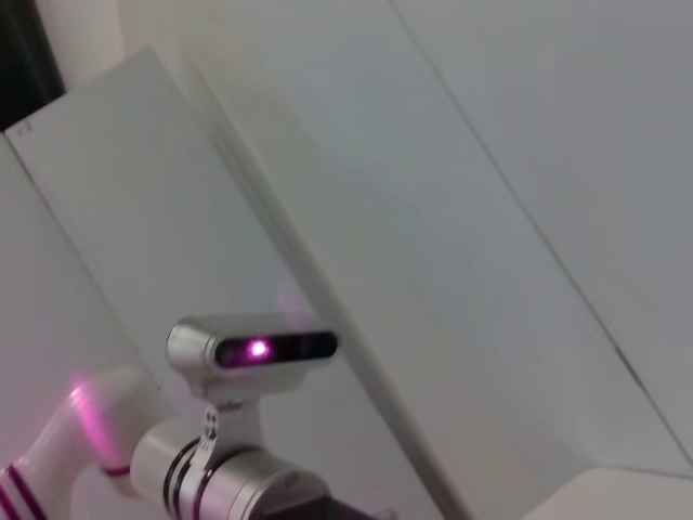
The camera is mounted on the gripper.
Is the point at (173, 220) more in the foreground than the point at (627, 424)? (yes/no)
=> no
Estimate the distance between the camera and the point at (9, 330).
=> 1.003 metres
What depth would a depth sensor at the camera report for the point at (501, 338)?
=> 0.736 metres
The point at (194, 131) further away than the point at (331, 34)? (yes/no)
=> yes
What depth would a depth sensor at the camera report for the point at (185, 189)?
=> 1.074 metres
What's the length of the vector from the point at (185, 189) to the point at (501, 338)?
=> 0.592 metres
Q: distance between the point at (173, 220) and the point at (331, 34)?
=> 0.501 metres
